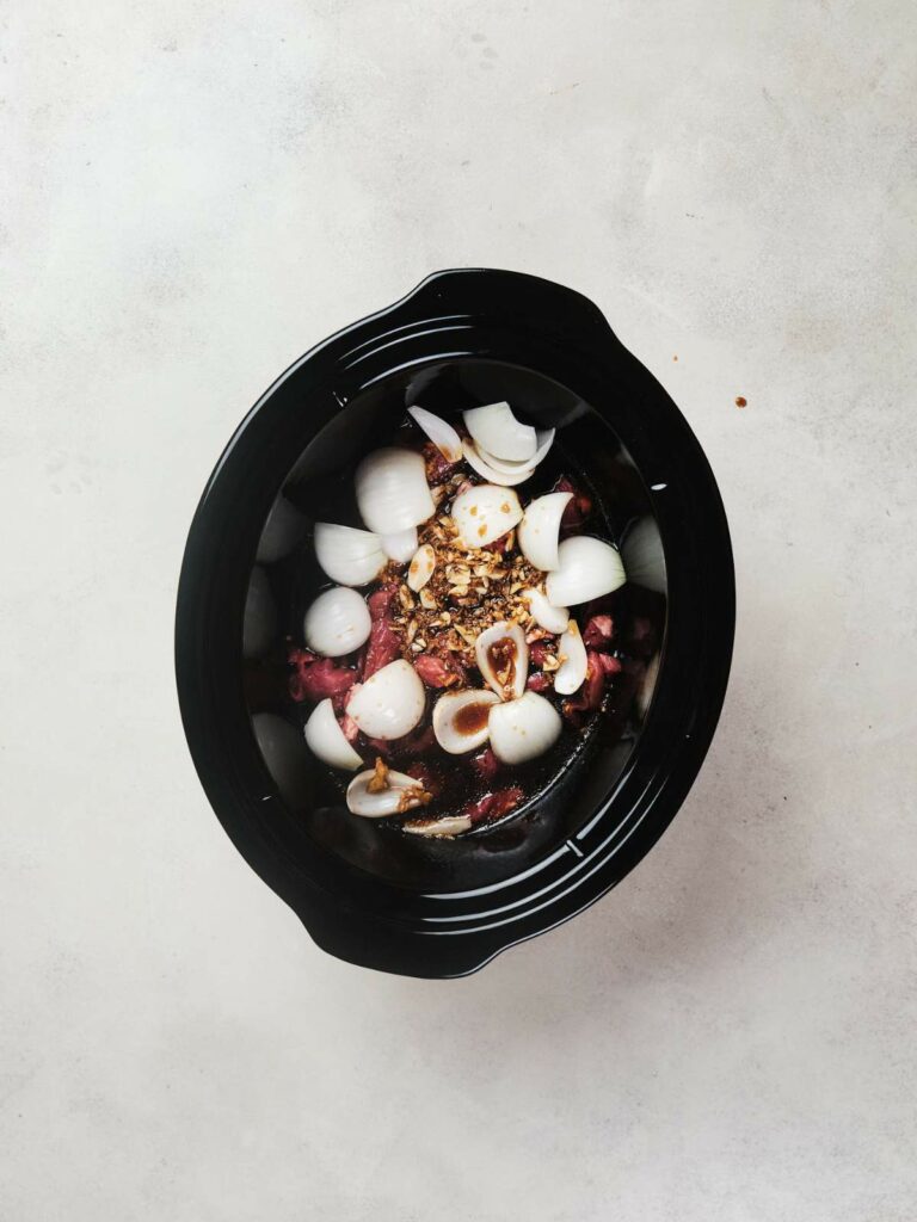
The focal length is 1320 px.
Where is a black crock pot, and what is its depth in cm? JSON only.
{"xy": [308, 464], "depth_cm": 64.0}
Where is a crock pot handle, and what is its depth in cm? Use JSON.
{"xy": [508, 302], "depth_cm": 62.3}
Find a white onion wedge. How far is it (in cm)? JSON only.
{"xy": [393, 491], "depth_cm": 67.8}
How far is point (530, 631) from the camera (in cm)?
69.6
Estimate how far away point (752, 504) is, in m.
0.735
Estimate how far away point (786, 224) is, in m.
0.733
